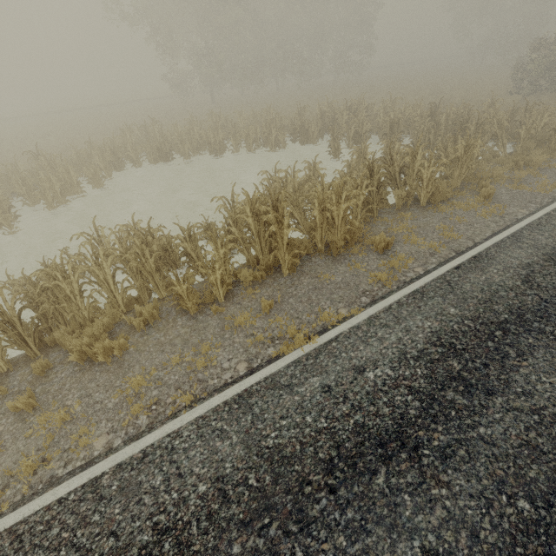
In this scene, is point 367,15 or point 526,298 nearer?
point 526,298

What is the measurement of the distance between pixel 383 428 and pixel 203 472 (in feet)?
8.03

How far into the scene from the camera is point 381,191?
8.63 metres

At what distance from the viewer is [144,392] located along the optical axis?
4789mm

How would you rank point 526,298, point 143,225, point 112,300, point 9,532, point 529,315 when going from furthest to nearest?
point 143,225 → point 112,300 → point 526,298 → point 529,315 → point 9,532

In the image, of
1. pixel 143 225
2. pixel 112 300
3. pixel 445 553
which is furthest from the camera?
pixel 143 225

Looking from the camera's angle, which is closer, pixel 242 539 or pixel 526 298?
pixel 242 539

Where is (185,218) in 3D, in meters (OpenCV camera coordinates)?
(-3.94, -2.53, 11.83)

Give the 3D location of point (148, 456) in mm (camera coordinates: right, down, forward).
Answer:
(-1791, 2462, 3834)

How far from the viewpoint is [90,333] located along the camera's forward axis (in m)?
5.56

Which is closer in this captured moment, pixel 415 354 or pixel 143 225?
pixel 415 354

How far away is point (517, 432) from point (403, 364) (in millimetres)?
1519

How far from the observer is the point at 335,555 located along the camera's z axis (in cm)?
286

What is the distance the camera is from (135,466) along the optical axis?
3.74 metres

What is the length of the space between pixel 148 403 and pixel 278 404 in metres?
2.21

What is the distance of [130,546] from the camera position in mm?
3092

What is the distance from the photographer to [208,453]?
12.4ft

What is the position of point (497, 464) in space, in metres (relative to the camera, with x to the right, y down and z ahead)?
(2.63, 2.24, 3.34)

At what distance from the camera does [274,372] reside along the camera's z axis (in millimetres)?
4688

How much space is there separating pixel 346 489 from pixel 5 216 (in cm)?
1437

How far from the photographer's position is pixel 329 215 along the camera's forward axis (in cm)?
665
